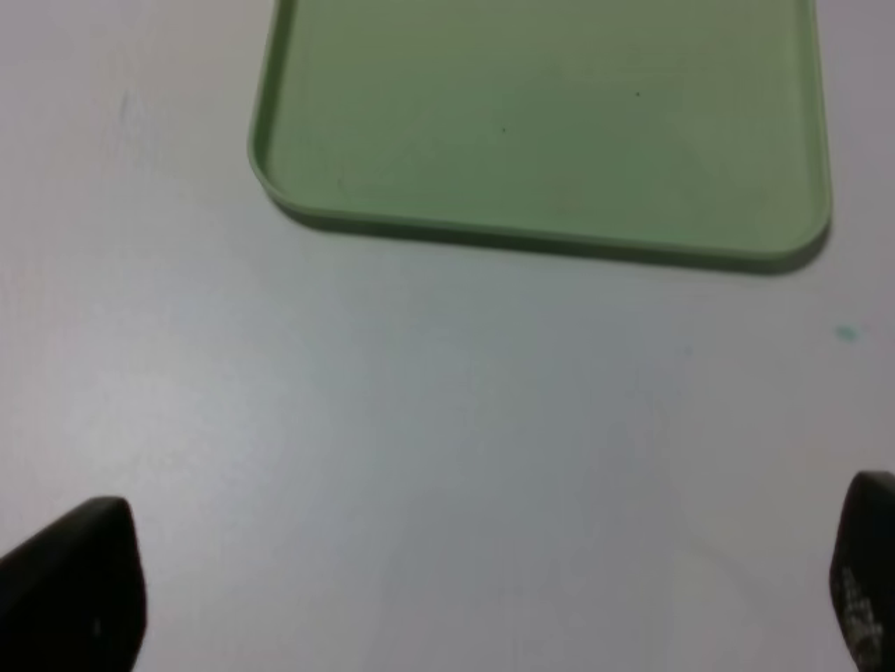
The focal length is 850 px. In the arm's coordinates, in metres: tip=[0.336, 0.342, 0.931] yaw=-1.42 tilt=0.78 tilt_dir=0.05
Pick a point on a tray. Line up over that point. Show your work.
Tray: at (544, 237)
Going straight down, the gripper lands at: (409, 624)
Error right in the image ≈ 0.058 m
Error up in the image ≈ 0.159 m
Image right, in the arm's axes = (cos(yaw), sin(yaw)) = (cos(-1.42), sin(-1.42)) = (0.150, -0.989)
Image up, in the arm's axes = (-sin(yaw), cos(yaw)) = (0.989, 0.150)
Move = error right · image right + error up · image up = 0.058 · (0.150, -0.989) + 0.159 · (0.989, 0.150) = (0.166, -0.034) m
Goal = tip + move = (0.336, 0.342) + (0.166, -0.034) = (0.502, 0.308) m
Distance to move = √(0.166² + (-0.034)²) = 0.169 m
Already lined up (within 0.02 m)? 0.169 ≥ 0.02, so no
